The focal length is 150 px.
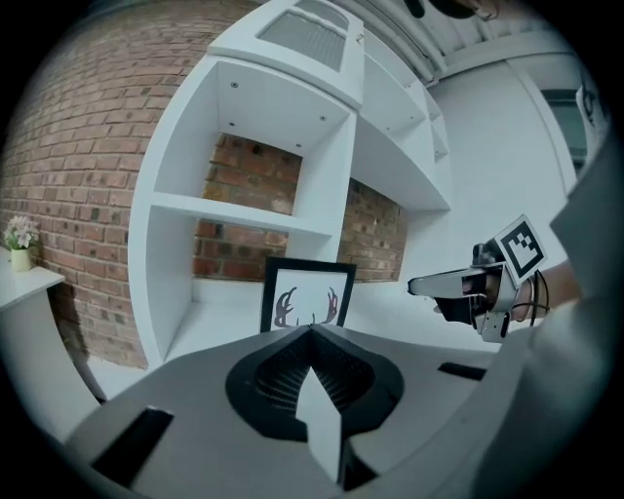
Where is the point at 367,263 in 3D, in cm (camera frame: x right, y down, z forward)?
(29.6, 8.0, 75.0)

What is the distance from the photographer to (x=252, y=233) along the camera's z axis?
1.530ft

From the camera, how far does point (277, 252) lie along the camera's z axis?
517 millimetres

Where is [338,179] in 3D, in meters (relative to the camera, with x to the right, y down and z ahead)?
(0.048, -0.118, 0.238)

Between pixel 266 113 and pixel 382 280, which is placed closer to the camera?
pixel 266 113

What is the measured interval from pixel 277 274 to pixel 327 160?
0.806ft

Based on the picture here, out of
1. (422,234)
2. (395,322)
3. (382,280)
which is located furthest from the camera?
(382,280)

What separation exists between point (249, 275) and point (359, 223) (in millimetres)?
533

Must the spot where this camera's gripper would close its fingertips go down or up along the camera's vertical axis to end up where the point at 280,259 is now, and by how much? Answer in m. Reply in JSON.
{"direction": "up", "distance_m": 0.039}

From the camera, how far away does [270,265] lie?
18.2 centimetres

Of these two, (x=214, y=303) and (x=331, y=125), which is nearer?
(x=331, y=125)

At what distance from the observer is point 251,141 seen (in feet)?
1.361

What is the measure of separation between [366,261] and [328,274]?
1.913 feet

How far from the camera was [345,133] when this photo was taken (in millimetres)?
232

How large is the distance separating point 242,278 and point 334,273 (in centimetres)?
36.4

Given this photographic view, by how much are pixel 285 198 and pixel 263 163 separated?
0.142 m

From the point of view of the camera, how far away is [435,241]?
2.050 feet

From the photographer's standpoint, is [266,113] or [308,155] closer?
[266,113]

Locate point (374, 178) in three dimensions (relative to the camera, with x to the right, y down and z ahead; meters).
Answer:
(0.243, -0.266, 0.507)

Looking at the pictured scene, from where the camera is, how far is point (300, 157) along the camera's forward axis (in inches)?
19.80

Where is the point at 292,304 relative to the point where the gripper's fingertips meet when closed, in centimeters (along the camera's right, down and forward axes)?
(-3.6, 2.8, 9.5)

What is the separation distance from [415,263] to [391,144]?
65.3cm

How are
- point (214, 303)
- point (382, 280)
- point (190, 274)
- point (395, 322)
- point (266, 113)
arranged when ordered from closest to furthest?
point (266, 113)
point (190, 274)
point (214, 303)
point (395, 322)
point (382, 280)

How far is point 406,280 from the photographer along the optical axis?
0.748 metres

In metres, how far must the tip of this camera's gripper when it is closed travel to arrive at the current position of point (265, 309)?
0.108

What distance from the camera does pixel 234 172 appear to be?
16.18 inches

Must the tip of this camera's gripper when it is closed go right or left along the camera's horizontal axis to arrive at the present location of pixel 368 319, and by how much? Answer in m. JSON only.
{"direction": "right", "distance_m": 0.183}
